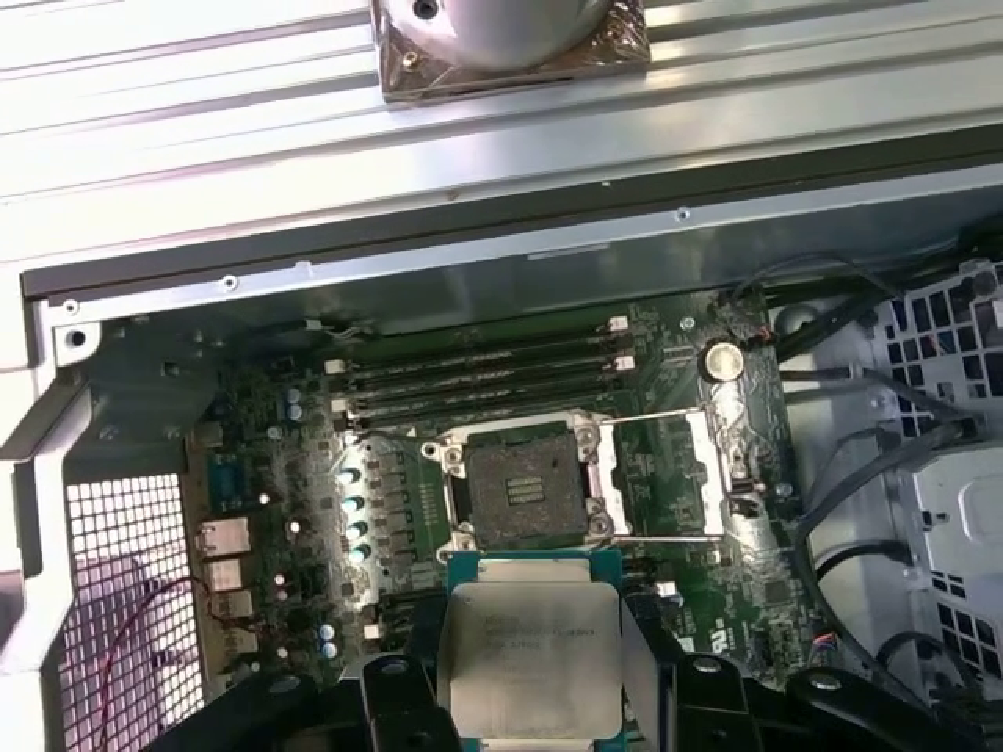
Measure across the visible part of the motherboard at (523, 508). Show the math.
True size ≈ 30.3 cm
Endpoints: (199, 540), (795, 483)
Size in the image = sqrt((795 - 199)^2 + (540 - 483)^2) = 599 px
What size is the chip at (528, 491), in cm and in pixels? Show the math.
True size ≈ 5.9 cm
Endpoints: (471, 499), (582, 484)
Size in the image = sqrt((582 - 471)^2 + (499 - 484)^2) = 112 px
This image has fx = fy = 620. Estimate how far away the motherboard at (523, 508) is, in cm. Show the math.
Distance = focal length * true size / size in the image = 620 * 30.3 / 599 = 31.4 cm
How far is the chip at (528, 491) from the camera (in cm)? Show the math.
Distance = focal length * true size / size in the image = 620 * 5.9 / 112 = 32.7 cm
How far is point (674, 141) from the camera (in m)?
0.36
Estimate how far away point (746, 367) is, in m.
0.33
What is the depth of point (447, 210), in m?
0.19
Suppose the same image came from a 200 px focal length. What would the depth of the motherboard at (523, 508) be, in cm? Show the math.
Distance = focal length * true size / size in the image = 200 * 30.3 / 599 = 10.1 cm
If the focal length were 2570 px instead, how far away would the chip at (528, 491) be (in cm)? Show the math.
Distance = focal length * true size / size in the image = 2570 * 5.9 / 112 = 135.4 cm
